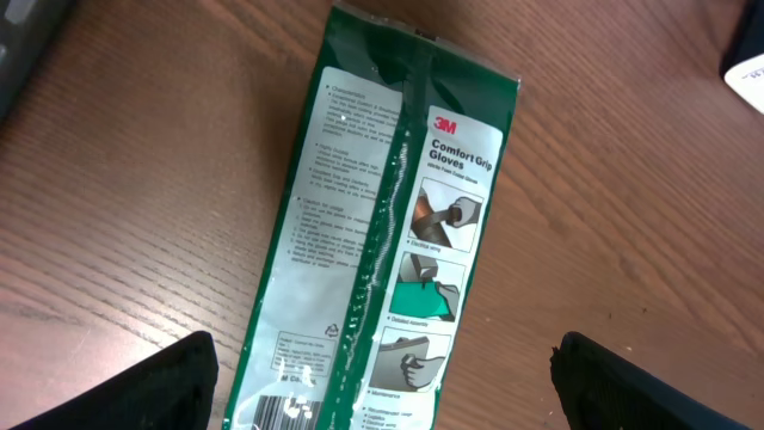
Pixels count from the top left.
### Determine how far the end effector tips are from the green glove pack near (404, 130).
6.6in

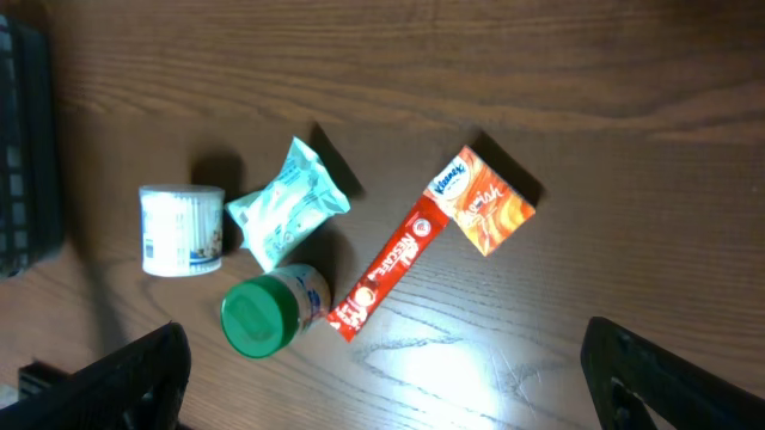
### Determine how far the end effector tips are from the green-lidded bottle near (271, 306).
9.3in

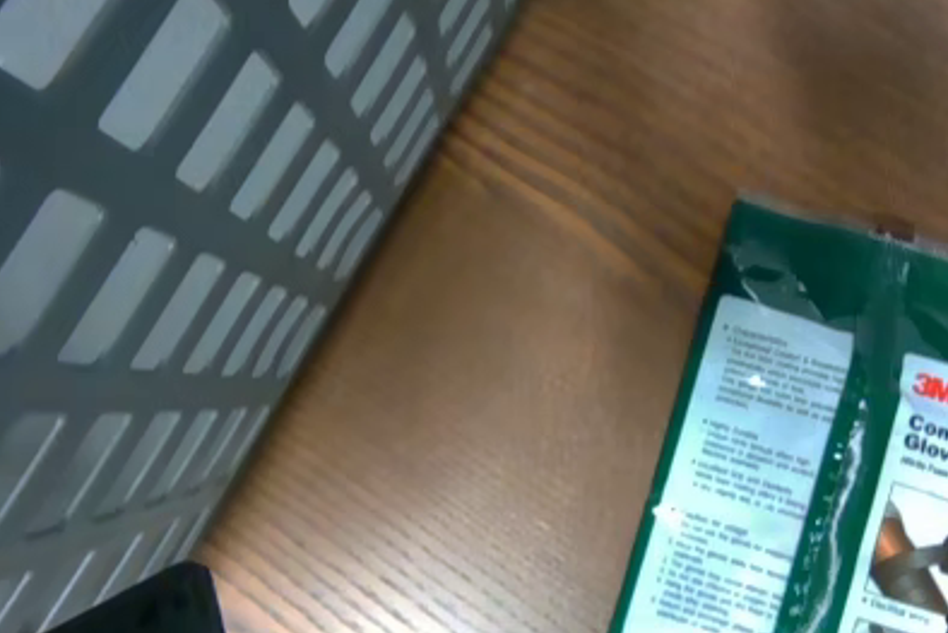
### Determine how far the end effector tips are from the grey basket near (135, 80).
3.8in

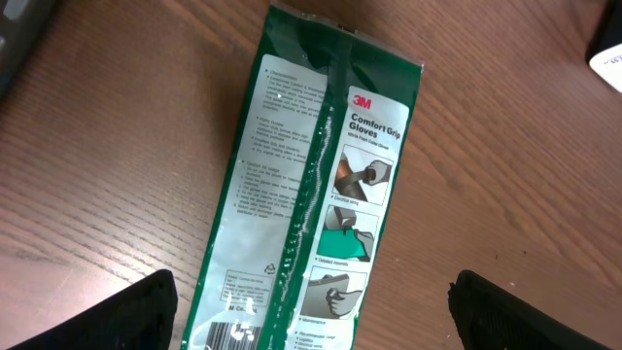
### Determine how far the end effector tips are from the green glove pack near (331, 97).
6.8in

